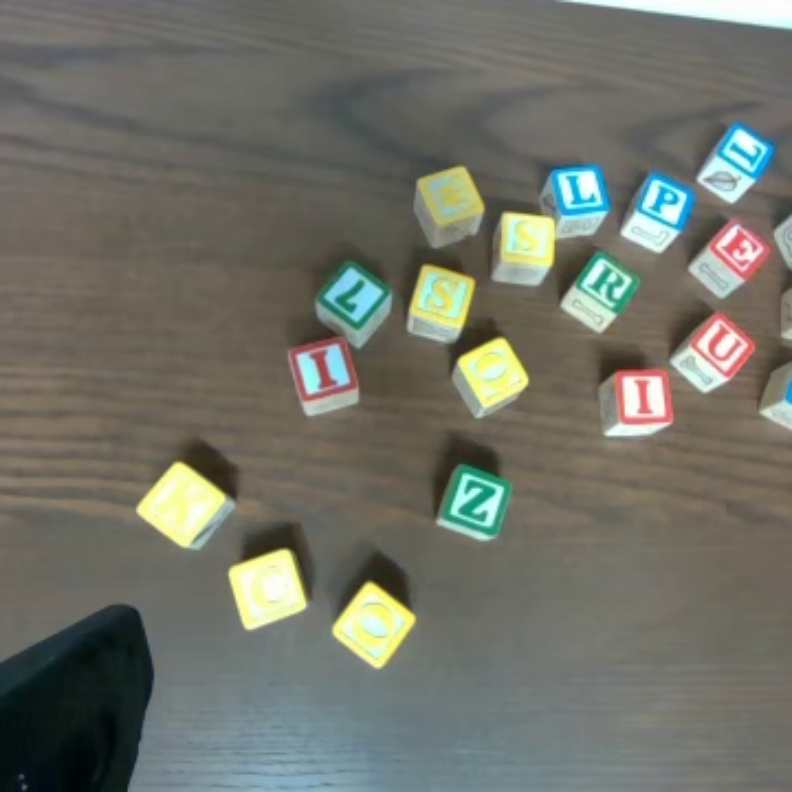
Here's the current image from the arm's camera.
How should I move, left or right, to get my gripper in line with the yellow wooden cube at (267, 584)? Left.
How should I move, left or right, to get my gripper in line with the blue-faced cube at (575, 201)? Right.
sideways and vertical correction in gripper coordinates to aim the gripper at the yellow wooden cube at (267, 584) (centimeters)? Left by 10.2 cm and down by 15.5 cm.
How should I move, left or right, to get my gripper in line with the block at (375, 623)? Left.
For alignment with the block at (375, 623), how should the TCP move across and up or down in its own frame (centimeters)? Left by 5.2 cm and down by 17.4 cm.
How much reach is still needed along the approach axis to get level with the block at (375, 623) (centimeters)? 18.6 cm.
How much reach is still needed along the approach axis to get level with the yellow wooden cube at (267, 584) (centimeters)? 19.1 cm.
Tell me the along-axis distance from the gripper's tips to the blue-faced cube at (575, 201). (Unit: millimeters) 349 mm.
